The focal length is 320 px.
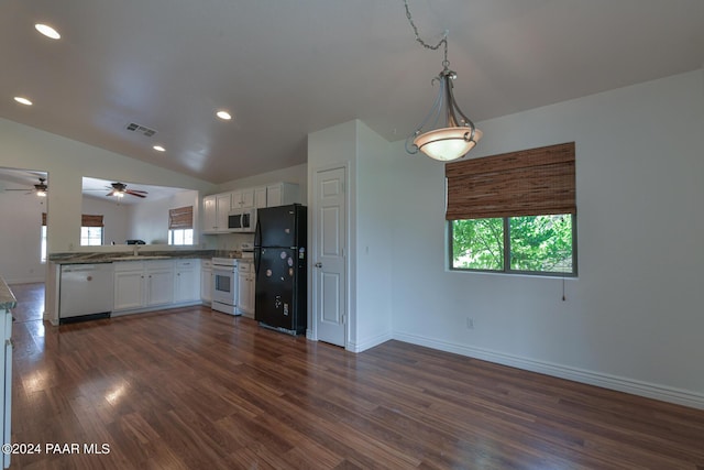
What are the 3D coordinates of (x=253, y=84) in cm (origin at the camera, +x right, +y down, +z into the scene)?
(-96, -147, 316)

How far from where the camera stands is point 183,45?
269 cm

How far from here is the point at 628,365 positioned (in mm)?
2684

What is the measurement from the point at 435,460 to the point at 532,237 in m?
2.29

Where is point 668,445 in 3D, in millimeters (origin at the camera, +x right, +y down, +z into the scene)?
(1944, 1292, 1995)

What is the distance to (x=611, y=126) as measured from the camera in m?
2.78

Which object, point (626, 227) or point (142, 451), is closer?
point (142, 451)

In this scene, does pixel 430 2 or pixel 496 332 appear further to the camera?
pixel 496 332

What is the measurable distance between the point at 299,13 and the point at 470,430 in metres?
3.06

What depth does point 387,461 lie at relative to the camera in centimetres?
183

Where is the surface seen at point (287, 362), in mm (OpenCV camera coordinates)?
(-658, 1305, 3318)

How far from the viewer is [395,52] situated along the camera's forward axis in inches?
99.6

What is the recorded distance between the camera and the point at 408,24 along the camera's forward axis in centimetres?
225

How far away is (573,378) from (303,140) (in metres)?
3.92

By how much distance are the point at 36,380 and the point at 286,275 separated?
250 cm

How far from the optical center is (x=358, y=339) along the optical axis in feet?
12.0

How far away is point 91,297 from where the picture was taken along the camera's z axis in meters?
5.00

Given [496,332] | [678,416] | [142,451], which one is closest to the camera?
[142,451]

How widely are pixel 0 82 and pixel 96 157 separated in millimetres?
1876

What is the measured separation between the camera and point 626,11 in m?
2.01

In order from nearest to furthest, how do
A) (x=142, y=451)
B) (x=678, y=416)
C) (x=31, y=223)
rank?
(x=142, y=451)
(x=678, y=416)
(x=31, y=223)

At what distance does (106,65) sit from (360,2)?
8.51 feet

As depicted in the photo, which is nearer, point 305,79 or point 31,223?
point 305,79
